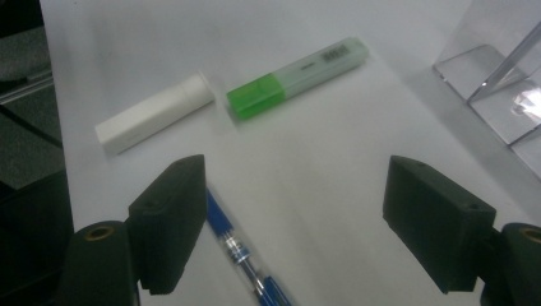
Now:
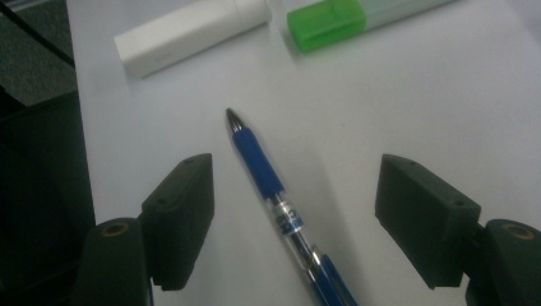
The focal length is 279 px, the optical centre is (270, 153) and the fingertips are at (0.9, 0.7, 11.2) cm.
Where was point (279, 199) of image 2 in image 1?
[229, 235]
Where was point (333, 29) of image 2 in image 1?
[260, 101]
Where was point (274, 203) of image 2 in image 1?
[225, 239]
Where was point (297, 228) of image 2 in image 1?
[244, 256]
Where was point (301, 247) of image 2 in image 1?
[249, 272]
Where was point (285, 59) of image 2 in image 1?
[229, 126]
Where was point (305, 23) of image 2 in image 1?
[239, 99]
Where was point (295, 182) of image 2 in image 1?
[243, 221]
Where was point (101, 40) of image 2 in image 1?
[84, 128]
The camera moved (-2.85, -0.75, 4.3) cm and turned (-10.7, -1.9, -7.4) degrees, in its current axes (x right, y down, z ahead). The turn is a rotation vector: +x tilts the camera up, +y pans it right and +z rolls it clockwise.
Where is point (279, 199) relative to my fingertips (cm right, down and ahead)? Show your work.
Match in image 1: (229, 235)
Lens distortion: small
With the camera's turn undone = (229, 235) rotated by (10.7, 1.9, 7.4) degrees = (233, 176)
Parallax in x = 233 - 279 = -46 px
Pixels from centre = 233 - 270 = -37 px
Depth = (focal length × move right - pixels from centre × move ahead) / parallax = (279 × (-2.85) - (-37) × 4.3) / (-46) = (-795.15 - (-159.1)) / (-46) = -636.05 / (-46) = 13.8 cm
Right of the camera = (x - centre x) × depth / focal length = (279 - 270) × 13.8 / 279 = 0.4 cm
Down from the camera = (y - centre y) × depth / focal length = (199 - 153) × 13.8 / 279 = 2.3 cm
Offset = (right, down, depth) - fingertips = (0.4, 2.3, 13.8) - (0.9, 0.7, 11.2) = (-0.5, 1.6, 2.6) cm
If I closed now, would that point be between the fingertips? no
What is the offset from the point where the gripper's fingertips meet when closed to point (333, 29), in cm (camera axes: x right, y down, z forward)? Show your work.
Match in image 1: (260, 101)
Lens distortion: small
With the camera's turn undone = (260, 101) rotated by (10.7, 1.9, 7.4) degrees = (280, 44)
Parallax in x = 280 - 333 = -53 px
Pixels from centre = 280 - 270 = 10 px
Depth = (focal length × move right - pixels from centre × move ahead) / parallax = (279 × (-2.85) - 10 × 4.3) / (-53) = (-795.15 - 43) / (-53) = -838.15 / (-53) = 15.8 cm
Right of the camera = (x - centre x) × depth / focal length = (333 - 270) × 15.8 / 279 = 3.6 cm
Down from the camera = (y - centre y) × depth / focal length = (29 - 153) × 15.8 / 279 = -7.0 cm
Offset = (right, down, depth) - fingertips = (3.6, -7.0, 15.8) - (0.9, 0.7, 11.2) = (2.7, -7.7, 4.6) cm
If I closed now, would that point be between the fingertips? no
